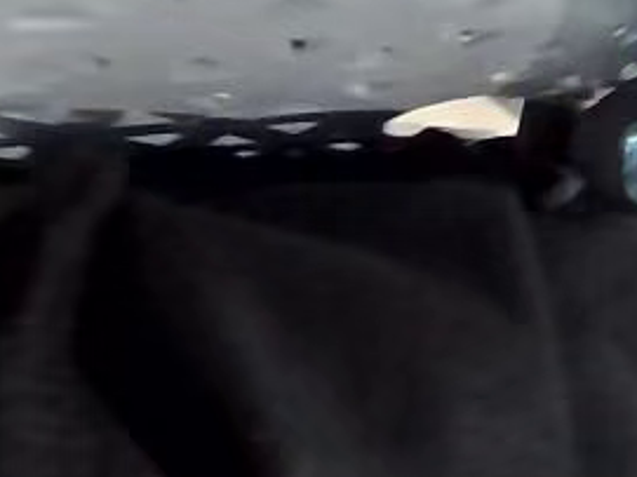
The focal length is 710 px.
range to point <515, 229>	0.100 meters
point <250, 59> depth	0.081 meters
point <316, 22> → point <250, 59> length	0.010 meters
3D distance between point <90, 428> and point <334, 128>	0.049 meters
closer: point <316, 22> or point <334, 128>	point <316, 22>
